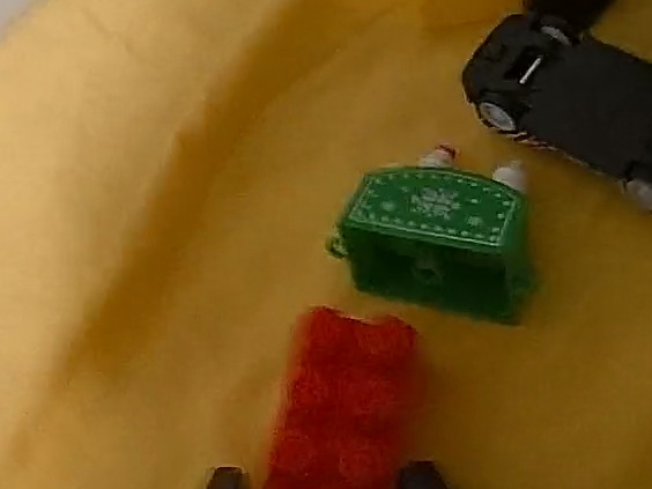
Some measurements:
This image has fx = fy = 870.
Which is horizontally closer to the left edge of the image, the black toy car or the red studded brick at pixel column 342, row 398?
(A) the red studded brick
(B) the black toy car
A
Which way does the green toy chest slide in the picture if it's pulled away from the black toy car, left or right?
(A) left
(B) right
A
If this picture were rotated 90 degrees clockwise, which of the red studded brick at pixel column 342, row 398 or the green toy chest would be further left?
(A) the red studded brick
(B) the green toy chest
A
